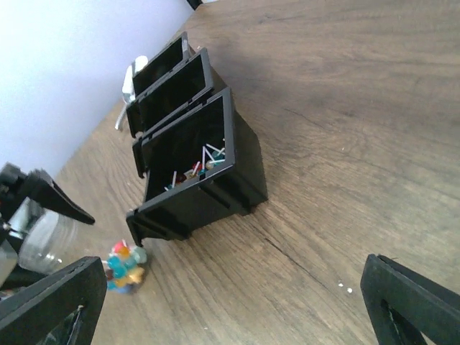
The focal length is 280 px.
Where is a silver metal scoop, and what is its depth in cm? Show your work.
Position in the image: (126, 91)
Endpoints: (115, 128), (140, 55)
Apparent size = sqrt((140 - 115)^2 + (128 - 55)^2) = 77 px
True size: about 18.0 cm
Depth = focal length * true size / apparent size = 280 * 18.0 / 77 = 65.5 cm
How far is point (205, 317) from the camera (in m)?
0.271
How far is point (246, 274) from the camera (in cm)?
26.9
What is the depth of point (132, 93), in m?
0.648
